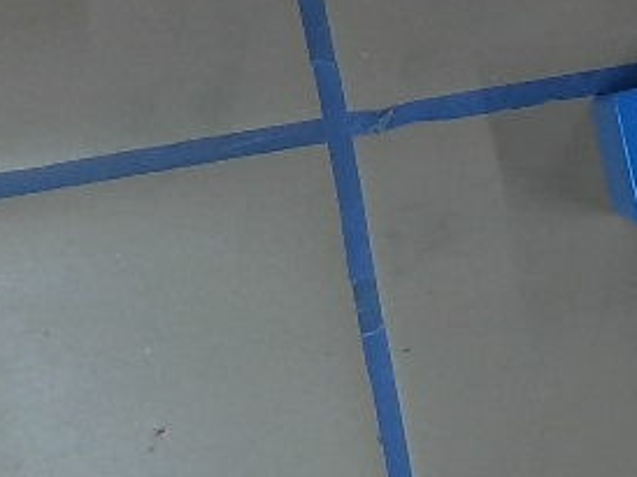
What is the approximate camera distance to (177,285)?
45.1 centimetres

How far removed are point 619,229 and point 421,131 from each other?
91mm

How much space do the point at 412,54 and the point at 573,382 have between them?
0.150m

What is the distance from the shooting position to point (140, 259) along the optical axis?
451mm

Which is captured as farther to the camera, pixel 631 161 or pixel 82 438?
pixel 82 438

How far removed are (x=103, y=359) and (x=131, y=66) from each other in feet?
0.389

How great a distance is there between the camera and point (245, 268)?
1.469 feet

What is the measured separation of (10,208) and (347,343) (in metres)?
0.144

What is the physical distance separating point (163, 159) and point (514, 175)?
14.1 cm

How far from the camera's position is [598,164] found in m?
0.431

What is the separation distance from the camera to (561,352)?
0.441 meters

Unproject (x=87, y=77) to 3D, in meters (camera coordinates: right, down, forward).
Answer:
(-0.090, -0.063, 0.445)

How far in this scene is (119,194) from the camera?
1.472ft

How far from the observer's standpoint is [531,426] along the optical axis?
445mm

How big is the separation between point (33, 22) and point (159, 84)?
53mm

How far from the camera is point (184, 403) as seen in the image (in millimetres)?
456

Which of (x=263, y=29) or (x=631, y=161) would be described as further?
(x=263, y=29)

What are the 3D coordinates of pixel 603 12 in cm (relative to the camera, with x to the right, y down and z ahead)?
(11.4, -9.1, 42.5)

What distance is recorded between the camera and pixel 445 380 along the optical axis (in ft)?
1.463

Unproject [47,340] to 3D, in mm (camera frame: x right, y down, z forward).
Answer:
(-108, 42, 458)

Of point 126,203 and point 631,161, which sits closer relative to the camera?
point 631,161
